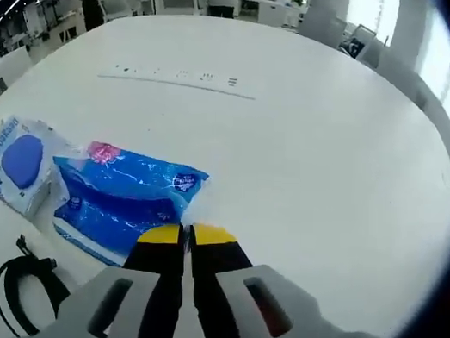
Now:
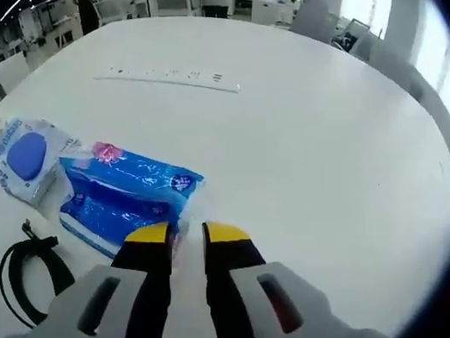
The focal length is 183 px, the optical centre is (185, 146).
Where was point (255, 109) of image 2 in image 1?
[264, 115]
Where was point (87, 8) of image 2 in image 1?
[91, 4]
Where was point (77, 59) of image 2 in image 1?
[79, 55]
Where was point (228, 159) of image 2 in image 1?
[237, 168]
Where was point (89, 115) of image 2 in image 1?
[90, 114]
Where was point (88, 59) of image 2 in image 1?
[91, 55]
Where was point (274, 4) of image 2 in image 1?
[282, 7]
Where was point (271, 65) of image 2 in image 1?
[280, 69]
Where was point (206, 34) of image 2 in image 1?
[213, 34]
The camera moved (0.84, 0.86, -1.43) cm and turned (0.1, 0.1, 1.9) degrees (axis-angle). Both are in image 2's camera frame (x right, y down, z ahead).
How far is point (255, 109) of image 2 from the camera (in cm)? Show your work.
Match in image 1: (264, 115)
Lens distortion: too large to triangulate
Depth by eye: about 29.3 cm
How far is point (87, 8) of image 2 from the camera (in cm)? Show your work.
Match in image 1: (91, 4)
Lens distortion: too large to triangulate
Depth by eye: about 217.0 cm
